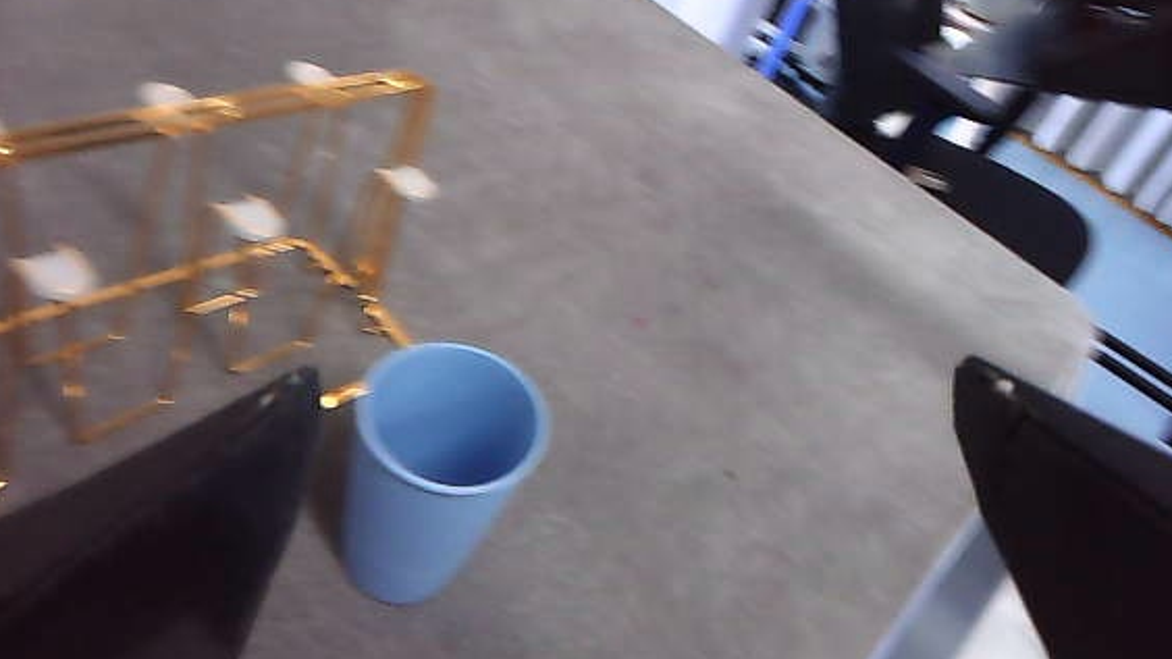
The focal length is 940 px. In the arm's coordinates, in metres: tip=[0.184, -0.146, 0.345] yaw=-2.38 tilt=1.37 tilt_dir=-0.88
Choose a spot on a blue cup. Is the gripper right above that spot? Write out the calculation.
Blue cup: at (449, 418)
Where the gripper would land: below the image
Offset right in the image ≈ -0.009 m
Offset up in the image ≈ 0.237 m
Image right, in the arm's axes = (cos(yaw), sin(yaw)) = (cos(-2.38), sin(-2.38)) = (-0.724, -0.690)
Image up, in the arm's axes = (-sin(yaw), cos(yaw)) = (0.690, -0.724)
Move = offset right × image right + offset up × image up = -0.009 × (-0.724, -0.690) + 0.237 × (0.690, -0.724) = (0.170, -0.165) m
New position = tip + move = (0.184, -0.146) + (0.170, -0.165) = (0.354, -0.311) m
Length of the move = √(0.170² + (-0.165)²) = 0.237 m
Lined up (within 0.02 m)? 0.237 ≥ 0.02, so no
